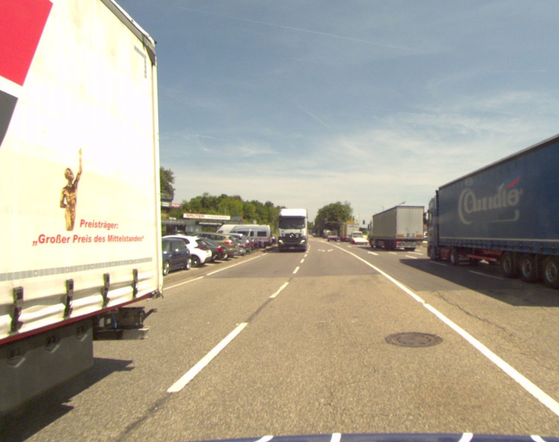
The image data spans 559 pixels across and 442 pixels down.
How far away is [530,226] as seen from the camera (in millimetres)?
10292

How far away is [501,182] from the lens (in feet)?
39.9

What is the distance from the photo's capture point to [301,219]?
113ft

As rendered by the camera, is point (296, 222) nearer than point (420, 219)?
No

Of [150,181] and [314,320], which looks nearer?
[150,181]

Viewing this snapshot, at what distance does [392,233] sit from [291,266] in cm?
1800

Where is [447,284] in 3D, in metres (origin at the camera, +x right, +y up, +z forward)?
(4.91, -1.87, 10.66)

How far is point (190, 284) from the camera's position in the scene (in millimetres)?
14352

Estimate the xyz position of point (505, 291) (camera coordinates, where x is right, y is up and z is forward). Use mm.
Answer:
(5767, -1794, 9062)

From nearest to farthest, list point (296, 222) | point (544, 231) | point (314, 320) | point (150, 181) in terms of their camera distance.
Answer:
1. point (150, 181)
2. point (314, 320)
3. point (544, 231)
4. point (296, 222)

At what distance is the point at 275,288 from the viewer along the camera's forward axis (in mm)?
12686

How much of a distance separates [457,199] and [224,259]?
515 inches

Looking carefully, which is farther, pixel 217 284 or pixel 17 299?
pixel 217 284

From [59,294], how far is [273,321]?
485 cm

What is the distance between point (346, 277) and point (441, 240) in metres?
8.56

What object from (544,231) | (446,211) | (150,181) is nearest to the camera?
(150,181)

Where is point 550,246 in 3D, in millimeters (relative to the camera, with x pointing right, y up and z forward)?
(7143, -667, 9262)

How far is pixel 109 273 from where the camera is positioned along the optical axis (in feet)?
13.0

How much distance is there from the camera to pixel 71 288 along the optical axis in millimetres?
3487

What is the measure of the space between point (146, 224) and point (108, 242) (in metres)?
0.76

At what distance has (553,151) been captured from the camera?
913cm

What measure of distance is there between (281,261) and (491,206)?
13.8 metres

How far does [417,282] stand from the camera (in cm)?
1149
